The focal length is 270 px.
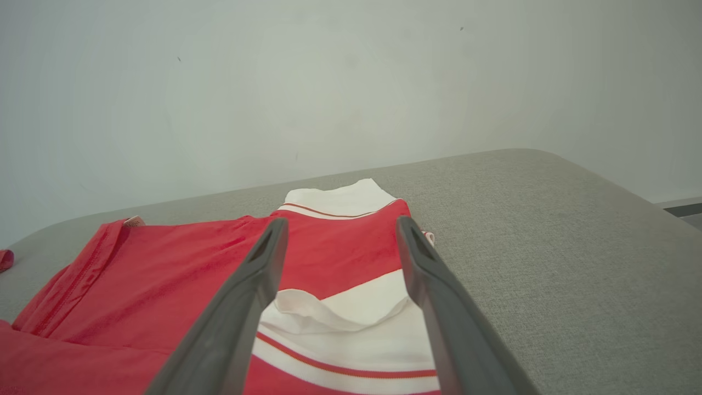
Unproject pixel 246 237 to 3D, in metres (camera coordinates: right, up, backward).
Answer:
(-0.120, -0.021, -0.307)

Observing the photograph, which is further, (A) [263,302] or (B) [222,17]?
(B) [222,17]

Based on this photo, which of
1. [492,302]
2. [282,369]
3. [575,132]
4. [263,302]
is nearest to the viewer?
[263,302]

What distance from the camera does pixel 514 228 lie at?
0.27 m

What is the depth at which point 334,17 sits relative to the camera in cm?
50.9

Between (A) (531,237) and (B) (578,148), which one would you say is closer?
(A) (531,237)

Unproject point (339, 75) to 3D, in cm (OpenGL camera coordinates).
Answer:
(-2.6, 29.8, -55.7)

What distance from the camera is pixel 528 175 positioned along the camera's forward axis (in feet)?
1.19

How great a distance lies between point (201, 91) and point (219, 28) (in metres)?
0.13

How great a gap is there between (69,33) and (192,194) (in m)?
0.40

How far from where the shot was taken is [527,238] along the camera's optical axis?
254 millimetres

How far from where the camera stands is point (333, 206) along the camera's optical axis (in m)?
0.35

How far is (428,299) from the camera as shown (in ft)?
0.25

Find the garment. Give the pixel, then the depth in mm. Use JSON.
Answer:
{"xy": [180, 274], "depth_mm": 261}

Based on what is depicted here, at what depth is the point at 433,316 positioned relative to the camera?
0.237 feet

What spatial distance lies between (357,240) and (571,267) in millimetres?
184

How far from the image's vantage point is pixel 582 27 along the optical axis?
504 millimetres

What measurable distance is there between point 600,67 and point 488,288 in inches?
25.37
